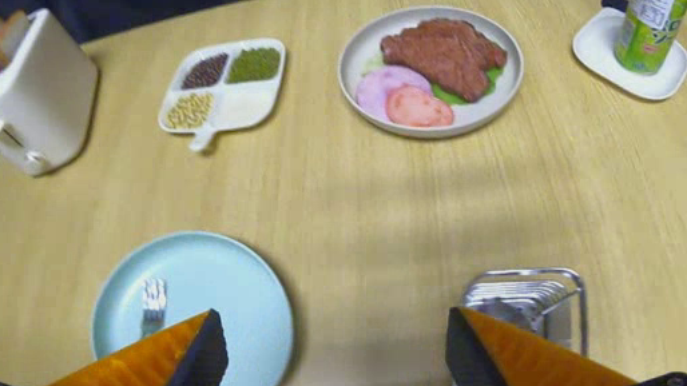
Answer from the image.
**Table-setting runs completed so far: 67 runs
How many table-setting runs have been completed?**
67 runs

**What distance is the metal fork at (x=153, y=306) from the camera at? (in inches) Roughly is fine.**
approx. 14 in

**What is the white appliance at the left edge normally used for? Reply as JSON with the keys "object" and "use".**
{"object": "toaster", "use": "toasting slices of bread"}

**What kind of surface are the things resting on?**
A light wood-look tabletop

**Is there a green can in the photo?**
Yes, at the top right

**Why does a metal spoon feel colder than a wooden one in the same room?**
Metal conducts heat away from your hand faster than wood does.

